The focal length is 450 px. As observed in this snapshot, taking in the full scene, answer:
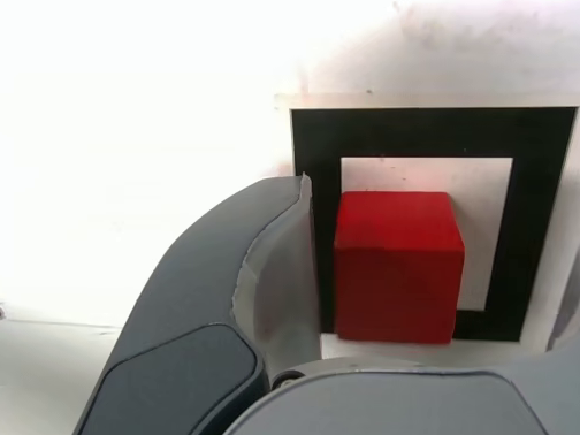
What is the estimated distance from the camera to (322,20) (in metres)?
0.146

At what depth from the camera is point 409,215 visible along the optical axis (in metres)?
0.154

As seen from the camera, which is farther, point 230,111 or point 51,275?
point 51,275

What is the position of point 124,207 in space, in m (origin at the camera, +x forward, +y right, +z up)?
(0.194, -0.070, 0.004)

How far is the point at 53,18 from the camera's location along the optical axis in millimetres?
160

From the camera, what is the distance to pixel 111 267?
0.211 metres

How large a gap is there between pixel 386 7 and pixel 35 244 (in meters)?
0.183

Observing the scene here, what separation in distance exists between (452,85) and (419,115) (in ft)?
0.047

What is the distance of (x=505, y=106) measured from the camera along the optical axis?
0.150m

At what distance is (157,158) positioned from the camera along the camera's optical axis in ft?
0.590

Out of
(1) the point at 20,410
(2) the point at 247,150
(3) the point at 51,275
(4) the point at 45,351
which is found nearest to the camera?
(2) the point at 247,150

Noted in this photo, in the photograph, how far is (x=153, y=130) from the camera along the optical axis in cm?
17.5

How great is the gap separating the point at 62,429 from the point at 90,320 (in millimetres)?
104

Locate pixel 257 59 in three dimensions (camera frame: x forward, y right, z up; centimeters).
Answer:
(15.6, -1.1, 5.4)

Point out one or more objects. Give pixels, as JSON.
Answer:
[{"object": "red cube", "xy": [397, 267]}]

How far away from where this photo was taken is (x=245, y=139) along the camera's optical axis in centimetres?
17.1

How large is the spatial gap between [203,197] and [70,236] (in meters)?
0.069
